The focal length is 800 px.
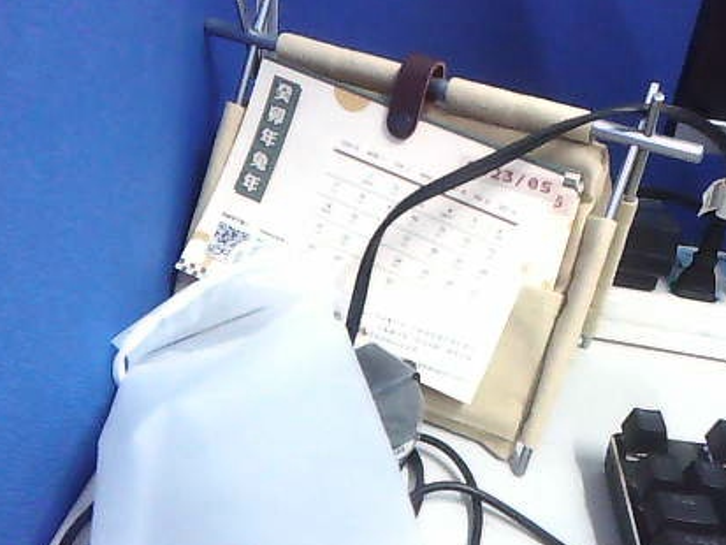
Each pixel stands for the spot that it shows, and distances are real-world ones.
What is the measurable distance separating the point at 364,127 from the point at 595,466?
19.2cm

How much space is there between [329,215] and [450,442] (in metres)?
0.121

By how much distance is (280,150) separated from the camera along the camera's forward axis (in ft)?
1.297

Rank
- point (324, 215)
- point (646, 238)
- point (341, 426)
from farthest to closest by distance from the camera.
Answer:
point (646, 238)
point (324, 215)
point (341, 426)

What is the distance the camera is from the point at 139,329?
1.142ft

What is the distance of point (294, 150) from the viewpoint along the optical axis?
1.288ft

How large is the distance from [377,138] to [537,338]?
119 millimetres

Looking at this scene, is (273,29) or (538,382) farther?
(273,29)

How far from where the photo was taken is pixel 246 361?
31.5 cm

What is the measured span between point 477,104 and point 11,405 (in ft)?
0.726

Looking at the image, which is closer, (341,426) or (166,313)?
(341,426)

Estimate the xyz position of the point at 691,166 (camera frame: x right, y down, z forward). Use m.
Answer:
(0.212, -0.069, 0.503)

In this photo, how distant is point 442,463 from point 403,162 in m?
0.139

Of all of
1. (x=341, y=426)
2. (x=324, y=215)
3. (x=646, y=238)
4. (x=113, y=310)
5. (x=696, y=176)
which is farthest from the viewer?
(x=696, y=176)

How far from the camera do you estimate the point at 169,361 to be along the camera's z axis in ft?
1.105

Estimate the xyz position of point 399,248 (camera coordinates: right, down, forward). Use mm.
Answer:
(17, -11, 371)

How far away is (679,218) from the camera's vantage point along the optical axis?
48.2 cm

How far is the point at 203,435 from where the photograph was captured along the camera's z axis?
0.899 feet

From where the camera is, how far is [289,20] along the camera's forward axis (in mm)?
534

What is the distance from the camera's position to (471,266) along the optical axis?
1.182 ft

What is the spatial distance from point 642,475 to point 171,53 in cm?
27.3

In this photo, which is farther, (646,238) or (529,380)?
(646,238)

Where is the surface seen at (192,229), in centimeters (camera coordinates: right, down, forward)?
(-8.4, -2.1, 40.8)
